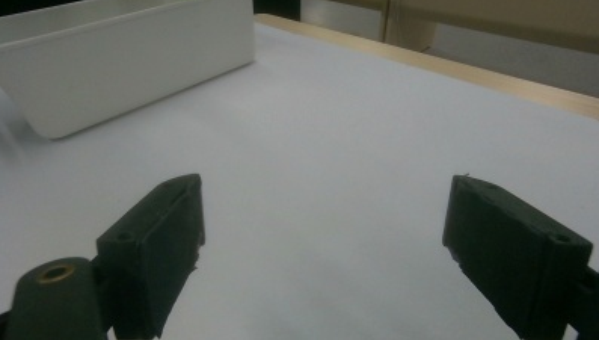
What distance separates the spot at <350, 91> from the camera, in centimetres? It's about 37.0 cm away.
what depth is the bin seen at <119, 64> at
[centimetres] The depth is 31.6 cm.
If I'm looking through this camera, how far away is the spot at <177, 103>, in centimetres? Maybe 36.3 cm.
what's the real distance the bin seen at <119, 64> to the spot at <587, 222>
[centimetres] Best guess: 40.6 cm.
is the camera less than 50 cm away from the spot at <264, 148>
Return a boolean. true
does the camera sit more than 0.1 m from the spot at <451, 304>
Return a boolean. true
